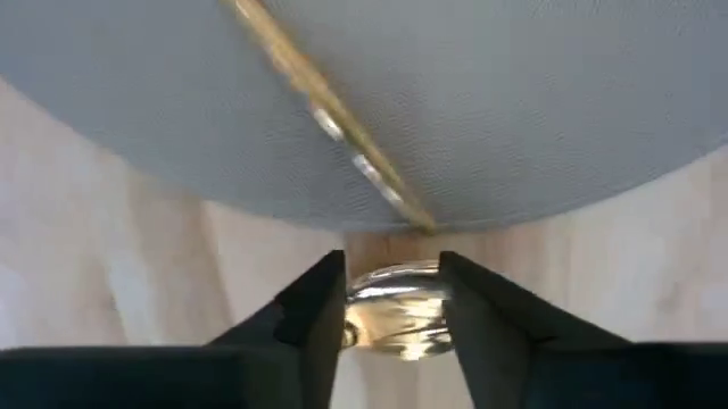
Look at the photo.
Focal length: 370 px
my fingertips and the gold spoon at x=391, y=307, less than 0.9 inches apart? Yes
